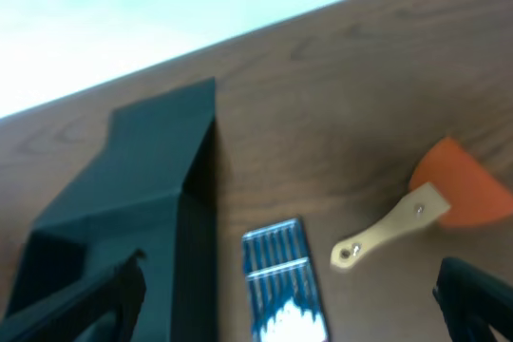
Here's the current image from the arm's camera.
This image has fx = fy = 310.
Where would you grab the orange scraper blade, its right or left side, to pull it in toward the middle of the image?
left

In the camera's view, would moving the gripper a little to the right bring it sideways nearer to the orange scraper blade?
yes

Going to the scraper handle and then back again, does the gripper move leftward first, in the camera's view?
no

